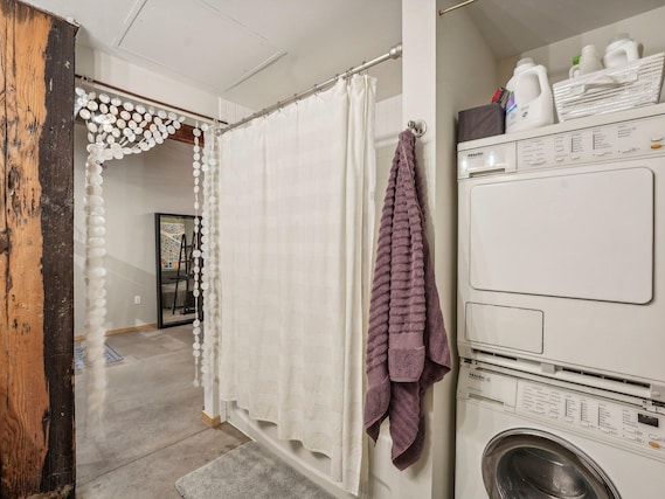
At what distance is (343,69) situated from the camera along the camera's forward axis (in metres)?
1.91

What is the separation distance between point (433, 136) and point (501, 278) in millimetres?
601

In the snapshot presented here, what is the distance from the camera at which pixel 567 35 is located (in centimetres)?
155

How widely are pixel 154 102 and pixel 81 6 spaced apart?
0.56m

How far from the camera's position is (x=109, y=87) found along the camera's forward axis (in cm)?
174

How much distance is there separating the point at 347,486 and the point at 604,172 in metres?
1.55

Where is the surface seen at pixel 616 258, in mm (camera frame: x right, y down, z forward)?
(886, 29, 966)

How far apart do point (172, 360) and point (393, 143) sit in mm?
3195

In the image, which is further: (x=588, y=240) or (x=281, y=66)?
(x=281, y=66)

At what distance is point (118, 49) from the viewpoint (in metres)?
1.69

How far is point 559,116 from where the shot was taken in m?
1.11

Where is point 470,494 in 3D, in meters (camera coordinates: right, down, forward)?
(0.53, 0.94, 1.19)

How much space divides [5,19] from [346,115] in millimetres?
1507

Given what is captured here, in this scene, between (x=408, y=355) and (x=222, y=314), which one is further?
(x=222, y=314)

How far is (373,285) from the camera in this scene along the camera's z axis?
1.19m

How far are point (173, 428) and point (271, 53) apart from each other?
2522 mm

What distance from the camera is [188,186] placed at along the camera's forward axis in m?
4.84

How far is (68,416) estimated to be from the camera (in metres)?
1.47

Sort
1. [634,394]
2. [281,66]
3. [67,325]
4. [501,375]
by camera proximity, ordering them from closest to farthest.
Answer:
[634,394] → [501,375] → [67,325] → [281,66]

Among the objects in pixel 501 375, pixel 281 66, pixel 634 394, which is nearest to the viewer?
pixel 634 394

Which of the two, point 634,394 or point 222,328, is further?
point 222,328

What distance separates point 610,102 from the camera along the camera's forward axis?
1023 millimetres

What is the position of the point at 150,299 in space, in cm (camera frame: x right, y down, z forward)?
(-264, 73, 451)
